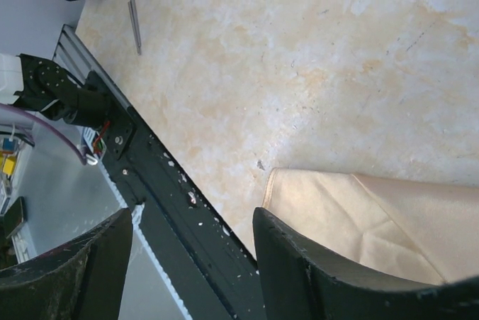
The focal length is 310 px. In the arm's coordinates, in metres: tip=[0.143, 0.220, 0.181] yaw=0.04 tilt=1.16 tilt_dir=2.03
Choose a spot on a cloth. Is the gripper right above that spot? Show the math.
Cloth: at (416, 229)
Spot straight below the gripper: (318, 211)
Error right in the image: about 0.068 m
Error up in the image: about -0.013 m
Image right, in the arm's axes = (cos(yaw), sin(yaw)) = (cos(0.04), sin(0.04)) = (0.999, 0.040)
Image up, in the arm's axes = (-sin(yaw), cos(yaw)) = (-0.040, 0.999)
Move = error right * image right + error up * image up = 0.068 * (0.999, 0.040) + (-0.013) * (-0.040, 0.999) = (0.068, -0.010) m
Goal = tip + move = (0.143, 0.220) + (0.068, -0.010) = (0.211, 0.210) m
Length of the move = sqrt(0.068^2 + (-0.010)^2) = 0.069 m
Lined up (within 0.02 m)? 0.069 >= 0.02, so no
